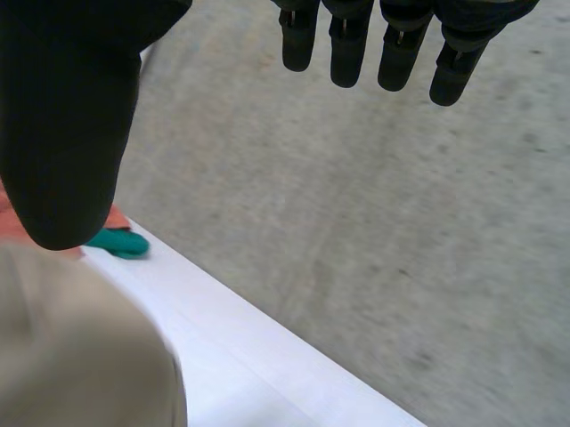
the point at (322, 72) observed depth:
61.1 centimetres
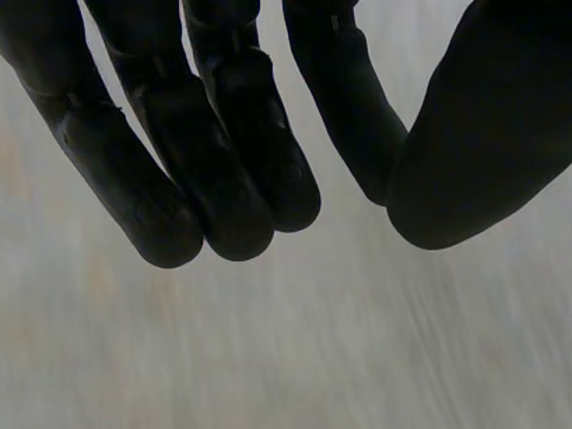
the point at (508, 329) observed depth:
59.1 centimetres
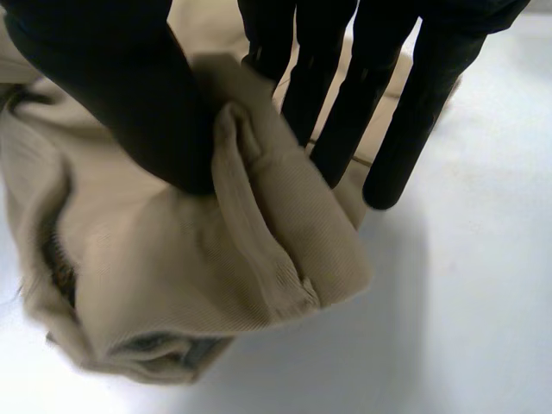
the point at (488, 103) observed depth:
35.5 centimetres
